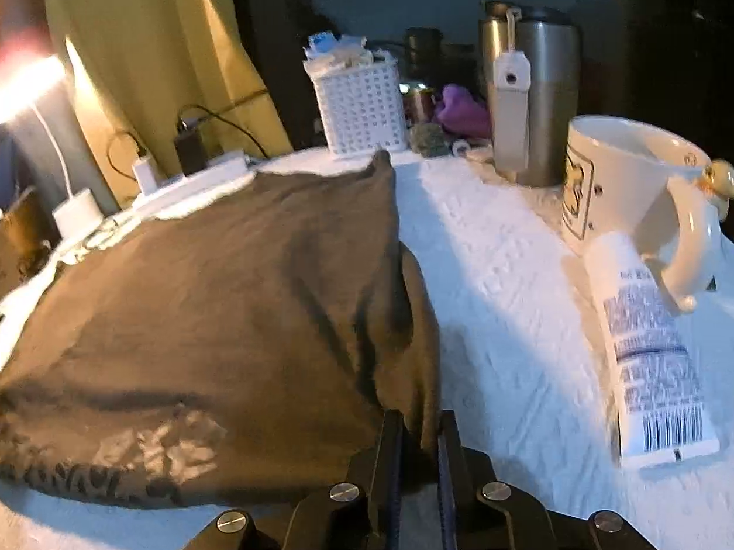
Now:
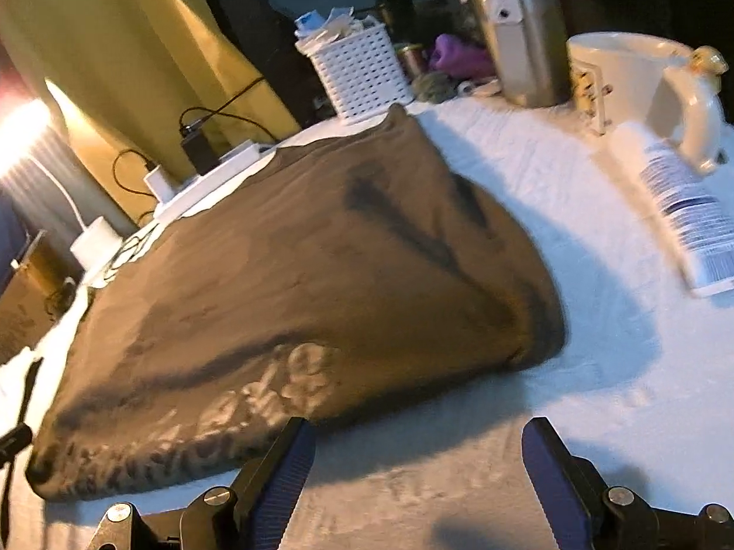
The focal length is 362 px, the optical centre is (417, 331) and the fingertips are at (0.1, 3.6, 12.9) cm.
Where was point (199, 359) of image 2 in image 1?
[116, 387]
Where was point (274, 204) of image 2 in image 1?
[230, 238]
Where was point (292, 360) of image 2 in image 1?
[186, 423]
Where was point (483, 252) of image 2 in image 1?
[392, 361]
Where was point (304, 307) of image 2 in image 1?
[211, 372]
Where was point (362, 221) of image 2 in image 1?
[291, 291]
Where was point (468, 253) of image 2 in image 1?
[377, 358]
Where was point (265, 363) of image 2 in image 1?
[165, 416]
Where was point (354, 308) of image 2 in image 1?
[252, 391]
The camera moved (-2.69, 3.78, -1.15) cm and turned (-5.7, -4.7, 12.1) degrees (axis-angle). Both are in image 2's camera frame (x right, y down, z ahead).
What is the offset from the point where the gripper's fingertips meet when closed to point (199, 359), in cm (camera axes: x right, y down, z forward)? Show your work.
Match in image 1: (116, 387)
Lens distortion: too large to triangulate
Estimated depth ≈ 20.1 cm
Right of the camera ≈ -14.0 cm
Down from the camera ≈ 1.8 cm
From the fingertips = (right, down, depth) − fingertips = (-14.0, 1.8, 20.1) − (0.1, 3.6, 12.9) = (-14.1, -1.8, 7.2) cm
If I closed now, would that point be between the fingertips? no
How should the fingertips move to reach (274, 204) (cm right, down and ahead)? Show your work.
Match in image 1: (230, 238)
Lens distortion: too large to triangulate
Estimated depth ≈ 28.3 cm
Right of the camera ≈ -12.5 cm
Down from the camera ≈ -11.1 cm
From the fingertips = (right, down, depth) − fingertips = (-12.5, -11.1, 28.3) − (0.1, 3.6, 12.9) = (-12.6, -14.7, 15.4) cm
If I closed now, would that point be between the fingertips? no
